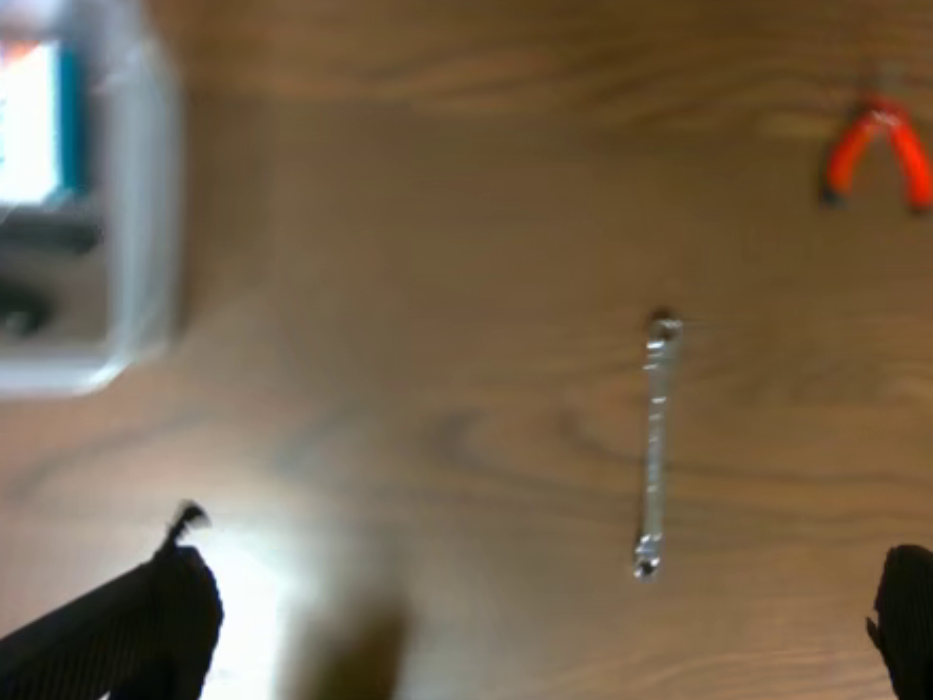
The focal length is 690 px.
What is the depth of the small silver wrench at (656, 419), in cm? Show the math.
True size ≈ 17.0 cm
Opposite edges: (642, 580), (666, 316)
Apparent size = √((666 − 642)² + (580 − 316)²) = 265 px
Depth = focal length × true size / apparent size = 690 × 17.0 / 265 = 44.3 cm
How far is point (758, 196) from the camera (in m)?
0.455
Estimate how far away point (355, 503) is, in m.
0.411
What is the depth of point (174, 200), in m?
0.388
